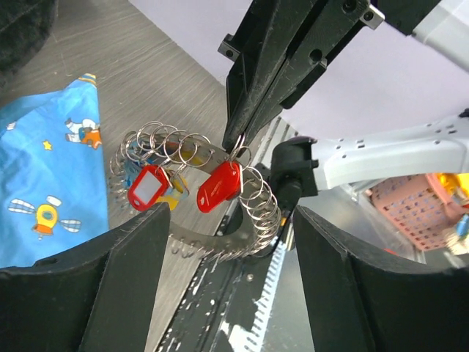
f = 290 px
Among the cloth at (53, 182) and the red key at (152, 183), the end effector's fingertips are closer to the red key.
